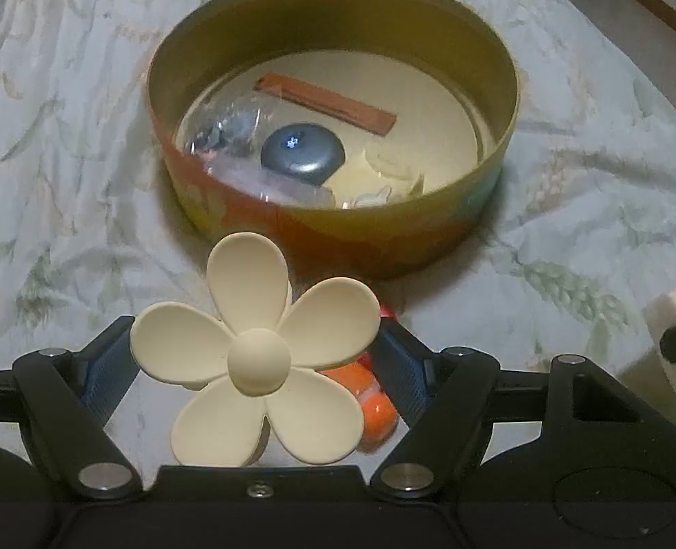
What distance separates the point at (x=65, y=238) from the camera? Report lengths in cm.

32.2 cm

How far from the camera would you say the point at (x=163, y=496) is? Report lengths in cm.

5.9 cm

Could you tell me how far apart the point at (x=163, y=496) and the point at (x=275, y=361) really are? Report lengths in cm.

8.2 cm

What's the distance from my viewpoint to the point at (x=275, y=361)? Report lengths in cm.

14.0 cm

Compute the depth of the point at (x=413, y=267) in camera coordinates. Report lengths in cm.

33.4 cm

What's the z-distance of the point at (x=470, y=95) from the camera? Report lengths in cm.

42.2 cm

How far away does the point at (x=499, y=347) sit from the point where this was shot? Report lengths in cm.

30.6 cm

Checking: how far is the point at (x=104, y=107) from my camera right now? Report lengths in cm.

39.6 cm

